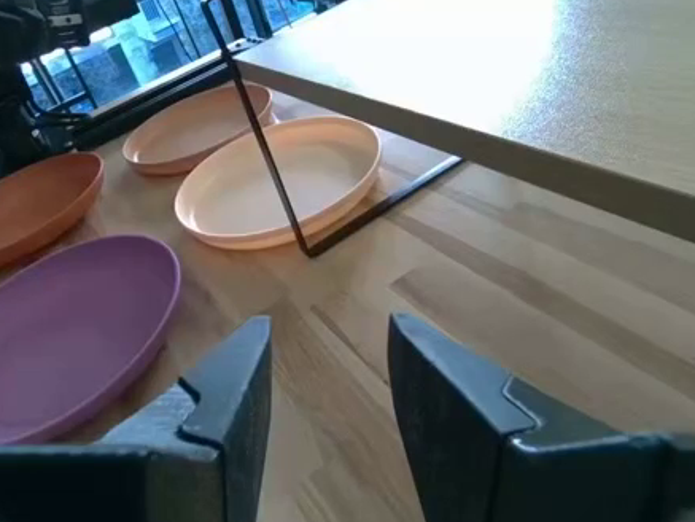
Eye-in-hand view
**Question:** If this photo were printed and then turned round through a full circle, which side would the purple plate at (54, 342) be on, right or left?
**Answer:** left

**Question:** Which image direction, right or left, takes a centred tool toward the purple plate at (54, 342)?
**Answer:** left

